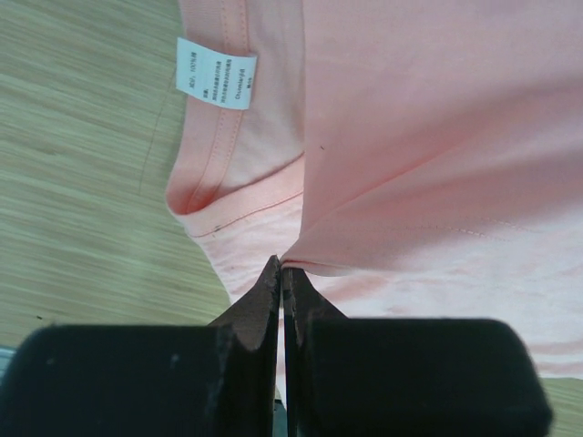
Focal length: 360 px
The spot at pixel (408, 198) is how far from the camera in inches?
About 7.8 inches.
How far off is the spot at pixel (161, 290) from whoever took this picture in inches?
The spot at pixel (161, 290) sits about 10.8 inches away.
Less than 4.3 inches between the lens and the spot at pixel (380, 272)? Yes or no?
No.
How far into the scene is the spot at pixel (342, 55), counting from the camera in inches?
Its depth is about 6.2 inches.
